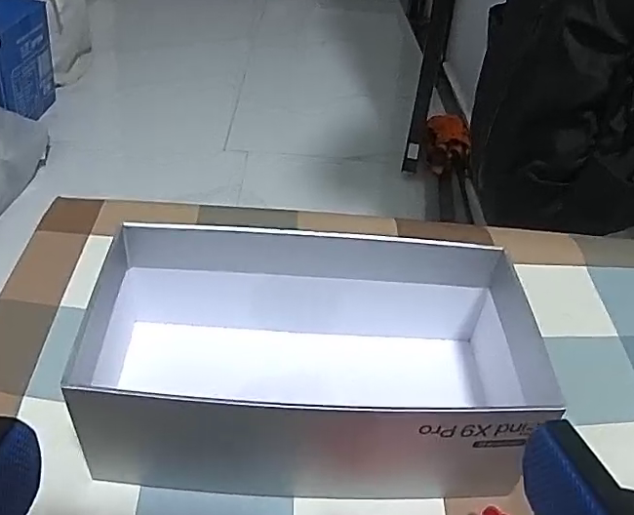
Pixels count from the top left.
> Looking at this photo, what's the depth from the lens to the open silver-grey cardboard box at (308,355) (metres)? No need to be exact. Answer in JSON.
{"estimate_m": 0.29}
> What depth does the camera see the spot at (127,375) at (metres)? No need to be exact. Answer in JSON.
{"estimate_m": 0.27}
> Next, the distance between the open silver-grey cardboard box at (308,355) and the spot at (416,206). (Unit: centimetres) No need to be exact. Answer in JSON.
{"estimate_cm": 90}
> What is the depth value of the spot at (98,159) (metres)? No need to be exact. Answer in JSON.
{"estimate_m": 1.19}
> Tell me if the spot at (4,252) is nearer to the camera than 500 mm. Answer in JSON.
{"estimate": false}
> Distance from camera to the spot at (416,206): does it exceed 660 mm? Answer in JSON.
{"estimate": true}
